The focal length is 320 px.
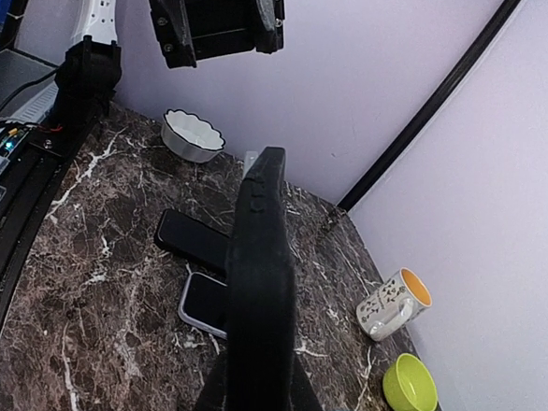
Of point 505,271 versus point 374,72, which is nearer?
point 505,271

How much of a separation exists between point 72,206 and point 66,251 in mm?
72

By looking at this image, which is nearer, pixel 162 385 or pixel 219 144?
pixel 162 385

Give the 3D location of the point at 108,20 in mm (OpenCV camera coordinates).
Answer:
(-240, -275, 374)

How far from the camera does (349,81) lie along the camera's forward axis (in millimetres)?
750

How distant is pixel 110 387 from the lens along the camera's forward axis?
230 millimetres

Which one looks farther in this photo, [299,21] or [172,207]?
[299,21]

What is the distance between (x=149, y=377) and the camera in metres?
0.260

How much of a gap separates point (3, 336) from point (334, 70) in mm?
790

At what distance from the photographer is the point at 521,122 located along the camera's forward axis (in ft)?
1.935

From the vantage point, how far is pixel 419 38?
0.708 m

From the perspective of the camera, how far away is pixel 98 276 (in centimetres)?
30.5

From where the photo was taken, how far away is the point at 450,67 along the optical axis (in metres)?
0.779

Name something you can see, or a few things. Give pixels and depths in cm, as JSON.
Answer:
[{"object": "black slab", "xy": [190, 240], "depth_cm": 42.9}]

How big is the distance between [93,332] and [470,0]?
1081 millimetres

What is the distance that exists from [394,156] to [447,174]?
192 millimetres

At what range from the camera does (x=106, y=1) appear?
14.31 inches

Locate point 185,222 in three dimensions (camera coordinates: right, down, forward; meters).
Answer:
(-0.127, 0.025, 0.447)
